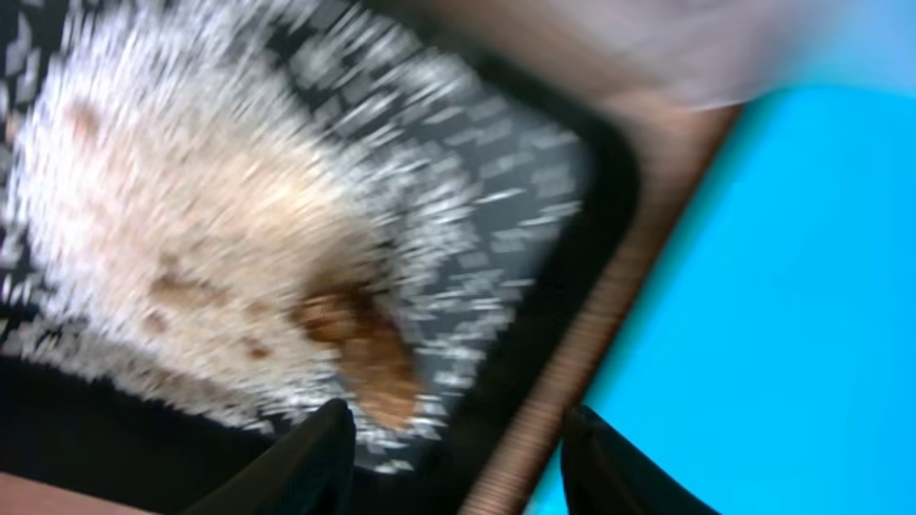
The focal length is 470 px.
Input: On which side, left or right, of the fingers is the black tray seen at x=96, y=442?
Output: left
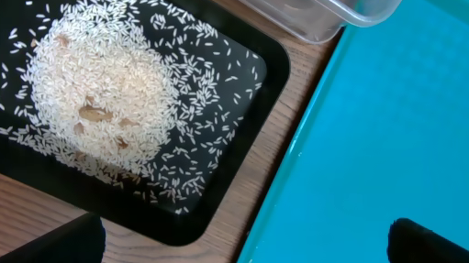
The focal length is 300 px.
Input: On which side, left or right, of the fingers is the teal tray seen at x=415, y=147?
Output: right
